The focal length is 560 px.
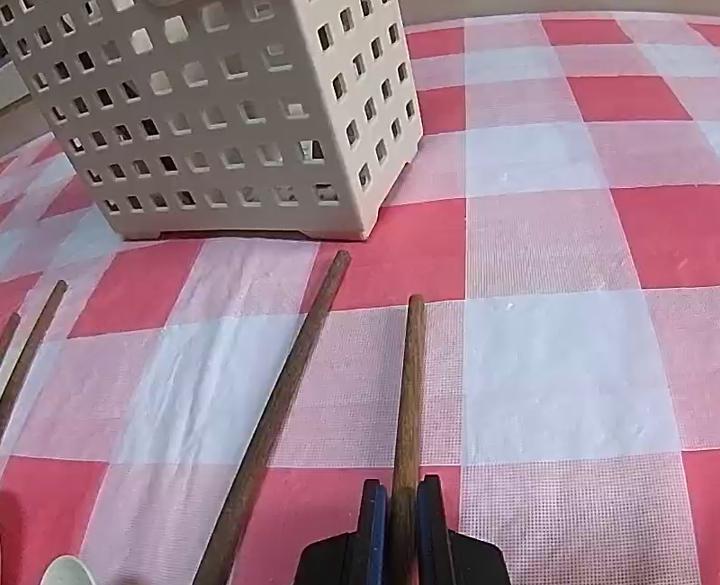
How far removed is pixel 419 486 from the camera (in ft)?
0.37

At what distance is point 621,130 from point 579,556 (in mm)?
193

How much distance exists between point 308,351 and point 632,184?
0.14 meters

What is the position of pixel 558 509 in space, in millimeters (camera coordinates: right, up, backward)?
(46, -50, -116)

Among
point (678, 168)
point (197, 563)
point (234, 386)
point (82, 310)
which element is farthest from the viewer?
point (82, 310)

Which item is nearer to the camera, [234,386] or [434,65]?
[234,386]

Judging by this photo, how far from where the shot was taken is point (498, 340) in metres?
0.16

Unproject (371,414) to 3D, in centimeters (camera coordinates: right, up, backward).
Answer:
(0.3, -3.3, -15.0)

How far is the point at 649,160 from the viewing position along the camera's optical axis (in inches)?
8.12

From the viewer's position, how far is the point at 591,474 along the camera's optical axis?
0.12m

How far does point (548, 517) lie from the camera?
0.12 m

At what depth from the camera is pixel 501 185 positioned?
0.700ft

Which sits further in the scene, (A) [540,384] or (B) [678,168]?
(B) [678,168]

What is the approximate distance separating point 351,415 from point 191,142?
11.9 cm

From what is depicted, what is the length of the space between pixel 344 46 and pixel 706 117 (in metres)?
0.18

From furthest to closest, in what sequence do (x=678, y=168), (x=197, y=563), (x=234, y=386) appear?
(x=678, y=168)
(x=234, y=386)
(x=197, y=563)

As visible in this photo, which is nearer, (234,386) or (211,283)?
(234,386)

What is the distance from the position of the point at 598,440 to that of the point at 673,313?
0.05 meters

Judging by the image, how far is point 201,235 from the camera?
9.62 inches

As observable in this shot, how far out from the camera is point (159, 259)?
0.787 feet

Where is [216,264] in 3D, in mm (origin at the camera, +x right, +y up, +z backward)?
(-59, 12, -224)

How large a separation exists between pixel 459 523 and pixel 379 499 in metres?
0.03

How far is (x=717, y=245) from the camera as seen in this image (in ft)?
0.53
